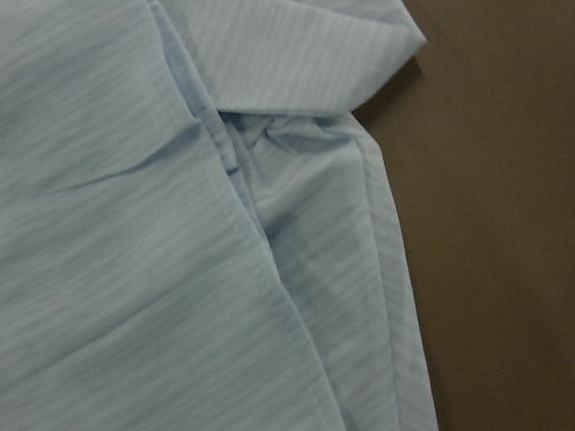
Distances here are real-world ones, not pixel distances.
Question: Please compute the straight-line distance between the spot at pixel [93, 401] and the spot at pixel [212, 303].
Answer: about 5.6 cm

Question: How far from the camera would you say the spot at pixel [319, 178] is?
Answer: about 19.5 cm

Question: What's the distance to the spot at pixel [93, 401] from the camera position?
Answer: about 19.2 cm

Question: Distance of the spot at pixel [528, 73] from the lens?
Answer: about 19.6 cm

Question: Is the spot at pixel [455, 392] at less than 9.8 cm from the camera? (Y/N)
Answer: N

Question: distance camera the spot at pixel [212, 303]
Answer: about 19.3 cm

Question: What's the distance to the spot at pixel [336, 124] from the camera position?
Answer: about 19.6 cm

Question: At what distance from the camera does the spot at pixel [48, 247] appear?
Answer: about 20.4 cm

